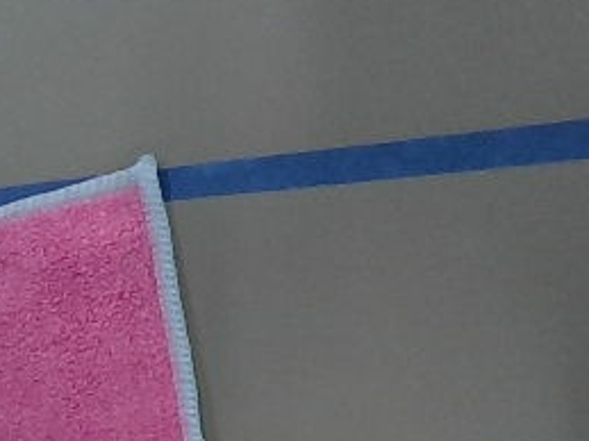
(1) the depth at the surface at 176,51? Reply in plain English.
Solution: 31.7 centimetres or so.
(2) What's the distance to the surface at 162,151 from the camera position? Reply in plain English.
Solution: Its depth is about 31.6 centimetres.
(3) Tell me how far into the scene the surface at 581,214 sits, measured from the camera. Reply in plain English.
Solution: I'd say 26.4 centimetres.
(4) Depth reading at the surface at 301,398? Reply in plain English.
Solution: Looks like 29.0 centimetres.
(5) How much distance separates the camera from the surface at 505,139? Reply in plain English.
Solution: The camera is 27.3 centimetres from the surface at 505,139.
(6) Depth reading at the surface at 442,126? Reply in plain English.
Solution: Its depth is about 28.1 centimetres.
